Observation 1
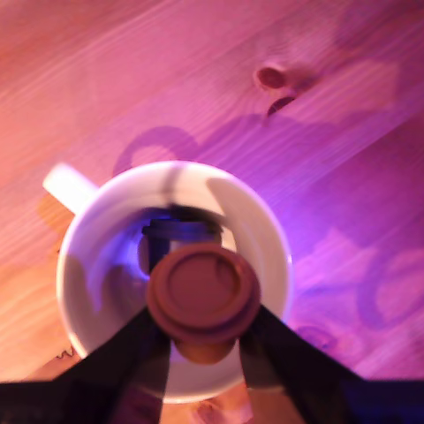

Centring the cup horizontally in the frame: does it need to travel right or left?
Right
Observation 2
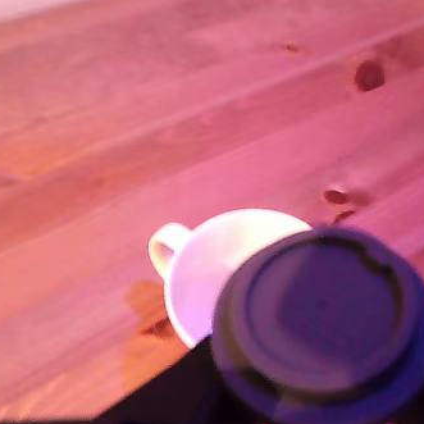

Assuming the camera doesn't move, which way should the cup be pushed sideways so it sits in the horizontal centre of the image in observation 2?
Left
